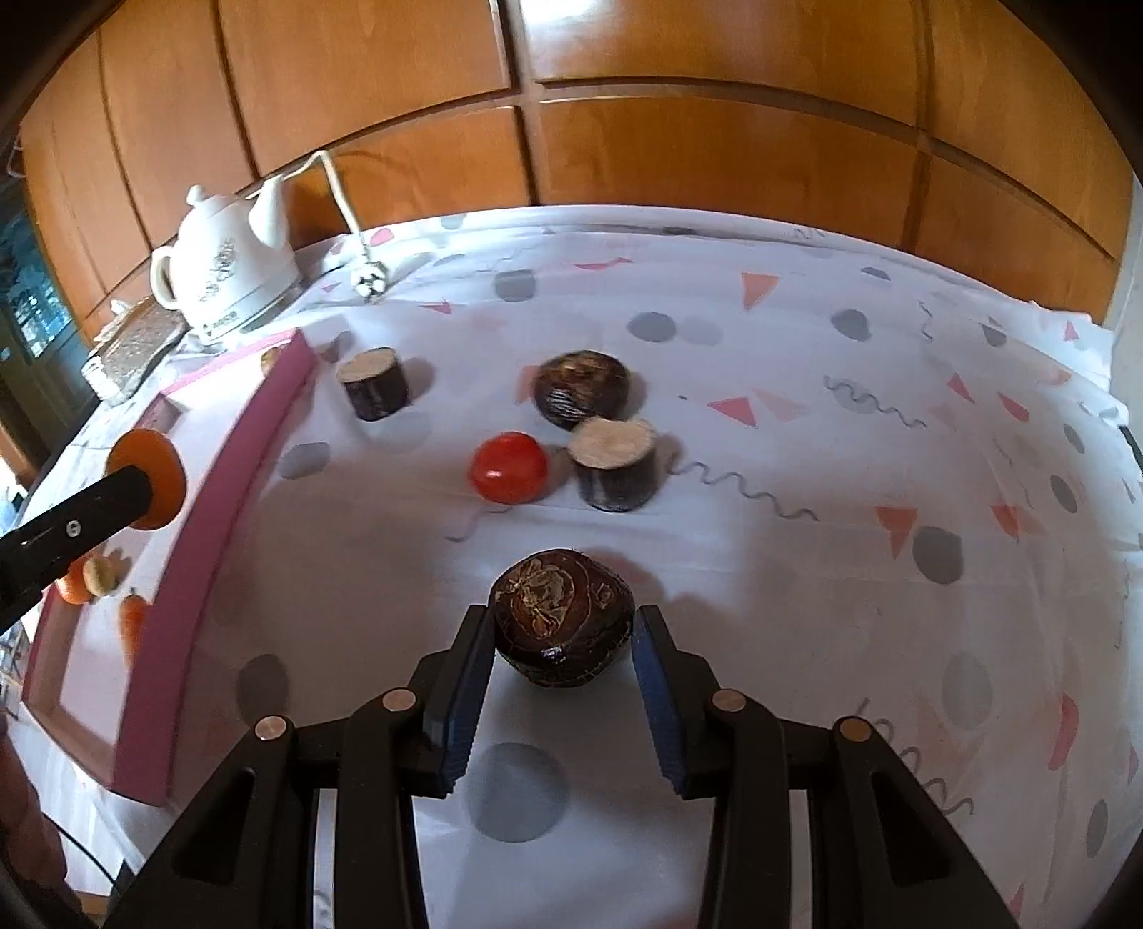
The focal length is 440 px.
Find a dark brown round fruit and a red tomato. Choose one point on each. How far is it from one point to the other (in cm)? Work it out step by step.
Dark brown round fruit: pixel (561, 611), depth ≈ 11.8 cm
Red tomato: pixel (509, 466), depth ≈ 16.6 cm
Gap in the image plane ≈ 4.8 cm
Depth gap = 16.6 - 11.8 = 4.8 cm
Distance = √(gap in the image plane² + depth gap²) = √(4.8² + 4.8²) = 6.8 cm
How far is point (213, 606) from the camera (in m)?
0.15
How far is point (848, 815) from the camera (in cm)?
4.5
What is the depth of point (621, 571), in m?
0.15
